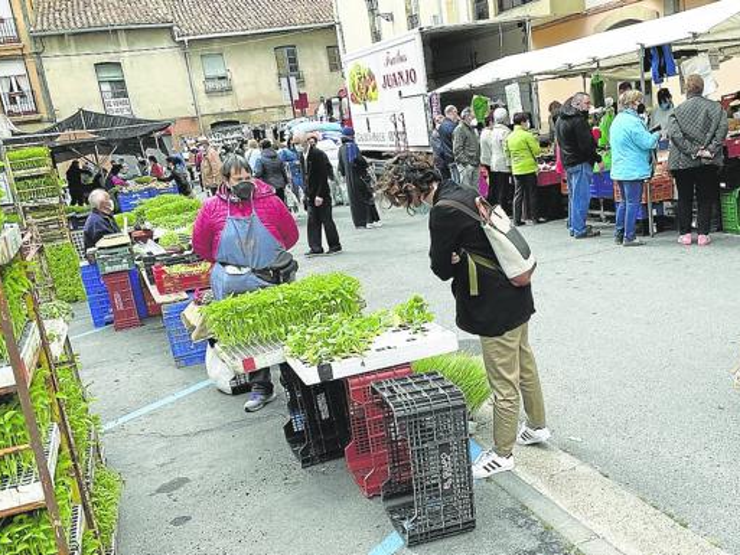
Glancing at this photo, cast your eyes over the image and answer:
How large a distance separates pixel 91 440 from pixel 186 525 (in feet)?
2.55

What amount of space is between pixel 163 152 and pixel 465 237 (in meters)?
22.8

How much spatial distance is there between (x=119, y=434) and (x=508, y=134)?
27.0 ft

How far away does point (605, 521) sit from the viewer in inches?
135

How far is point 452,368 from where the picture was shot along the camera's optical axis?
15.6 feet

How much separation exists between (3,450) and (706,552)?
3.01 m

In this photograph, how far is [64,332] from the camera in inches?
166

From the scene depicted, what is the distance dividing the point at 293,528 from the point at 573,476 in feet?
5.21

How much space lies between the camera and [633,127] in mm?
8574

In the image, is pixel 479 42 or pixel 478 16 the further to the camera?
pixel 478 16

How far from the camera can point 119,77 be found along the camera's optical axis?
116ft

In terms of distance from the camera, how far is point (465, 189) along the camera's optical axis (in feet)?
12.5

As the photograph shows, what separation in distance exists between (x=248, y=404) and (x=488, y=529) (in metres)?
2.61

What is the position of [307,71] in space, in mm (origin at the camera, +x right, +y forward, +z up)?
(-3517, 39254, 11706)

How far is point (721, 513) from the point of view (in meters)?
3.39

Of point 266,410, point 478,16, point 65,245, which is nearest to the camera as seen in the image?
point 266,410

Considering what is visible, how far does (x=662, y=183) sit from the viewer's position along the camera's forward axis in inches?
368

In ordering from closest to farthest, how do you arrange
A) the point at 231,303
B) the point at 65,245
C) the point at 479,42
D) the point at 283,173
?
the point at 231,303
the point at 65,245
the point at 283,173
the point at 479,42

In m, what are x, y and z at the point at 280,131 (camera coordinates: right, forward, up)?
(-3.41, 26.39, 5.56)

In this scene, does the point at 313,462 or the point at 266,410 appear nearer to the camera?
the point at 313,462

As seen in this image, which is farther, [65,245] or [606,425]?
[65,245]

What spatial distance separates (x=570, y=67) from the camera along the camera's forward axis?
37.5 ft

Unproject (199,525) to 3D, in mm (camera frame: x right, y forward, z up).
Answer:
(-980, 3985, -1429)
